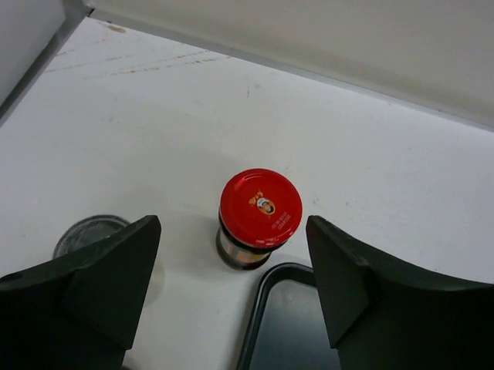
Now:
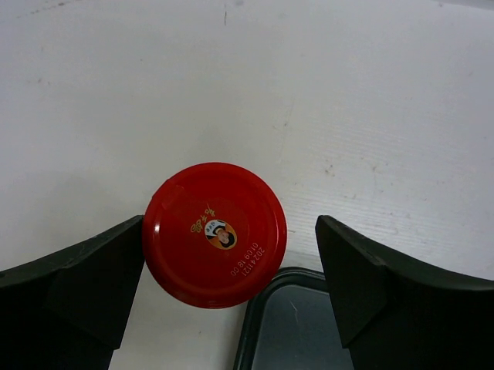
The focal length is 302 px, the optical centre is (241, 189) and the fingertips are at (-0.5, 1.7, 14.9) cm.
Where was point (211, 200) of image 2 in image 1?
[261, 187]
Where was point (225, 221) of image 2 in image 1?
[269, 199]
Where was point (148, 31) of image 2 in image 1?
[193, 96]
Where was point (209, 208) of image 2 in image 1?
[260, 191]
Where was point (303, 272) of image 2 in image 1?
[297, 266]
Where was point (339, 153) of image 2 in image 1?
[323, 191]
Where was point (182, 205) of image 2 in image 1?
[242, 188]
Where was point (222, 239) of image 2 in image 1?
[267, 208]
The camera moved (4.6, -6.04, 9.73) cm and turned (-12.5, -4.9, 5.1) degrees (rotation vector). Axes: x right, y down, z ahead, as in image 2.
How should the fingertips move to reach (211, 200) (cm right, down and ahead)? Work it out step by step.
Same point in image 1: (261, 187)
Lens distortion: small
With the camera's turn undone = (261, 187) rotated by (12.5, 4.9, -5.1) degrees = (285, 117)
Shift in y = 117 - 200 = -83 px
Pixels from centre = 117 - 189 = -72 px
Depth = (focal length × move down - pixels from centre × move ahead) / shift = (302 × (-6.04) - (-72) × 9.73) / (-83) = (-1824.08 - (-700.56)) / (-83) = -1123.52 / (-83) = 13.5 cm
Right of the camera = (x - centre x) × depth / focal length = (211 - 241) × 13.5 / 302 = -1.3 cm
Down from the camera = (y - centre y) × depth / focal length = (200 - 189) × 13.5 / 302 = 0.5 cm
From the fingertips = (right, down, depth) - fingertips = (-1.3, 0.5, 13.5) - (-0.5, 1.7, 14.9) = (-0.8, -1.2, -1.4) cm
If I closed now, would that point be between the fingertips? no
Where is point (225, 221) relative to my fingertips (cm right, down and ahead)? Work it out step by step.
Same point in image 1: (269, 199)
Lens distortion: small
With the camera's turn undone = (269, 199) rotated by (12.5, 4.9, -5.1) degrees = (294, 128)
Shift in y = 128 - 221 = -93 px
Pixels from centre = 128 - 189 = -61 px
Depth = (focal length × move down - pixels from centre × move ahead) / shift = (302 × (-6.04) - (-61) × 9.73) / (-93) = (-1824.08 - (-593.53)) / (-93) = -1230.55 / (-93) = 13.2 cm
Right of the camera = (x - centre x) × depth / focal length = (225 - 241) × 13.2 / 302 = -0.7 cm
Down from the camera = (y - centre y) × depth / focal length = (221 - 189) × 13.2 / 302 = 1.4 cm
From the fingertips = (right, down, depth) - fingertips = (-0.7, 1.4, 13.2) - (-0.5, 1.7, 14.9) = (-0.2, -0.3, -1.7) cm
If I closed now, would that point be between the fingertips? maybe
